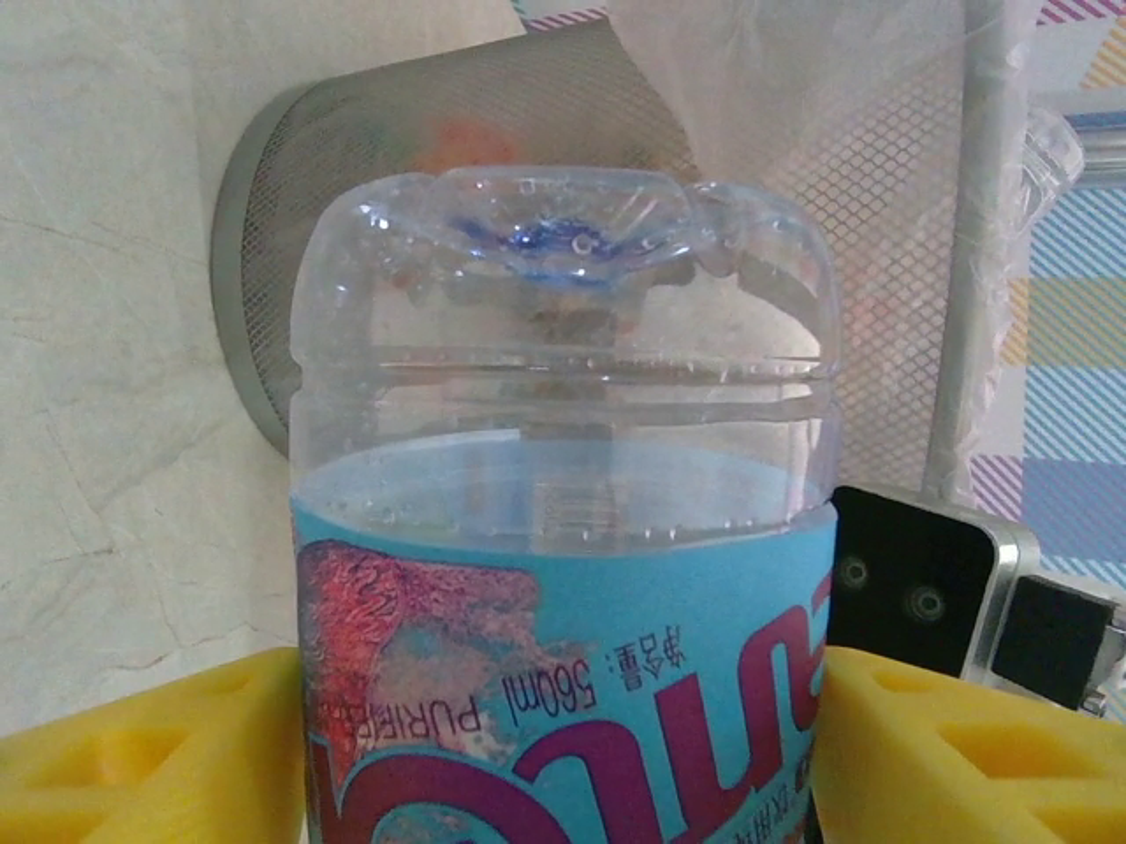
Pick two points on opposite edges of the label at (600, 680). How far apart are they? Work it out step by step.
Physical span ~ 5.7 cm
Opposite edges: (304, 674), (818, 686)
Span in the image = sqrt((818 - 304)**2 + (686 - 674)**2) = 514 px
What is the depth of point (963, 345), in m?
0.17
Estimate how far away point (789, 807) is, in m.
0.07
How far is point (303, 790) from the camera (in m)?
0.08
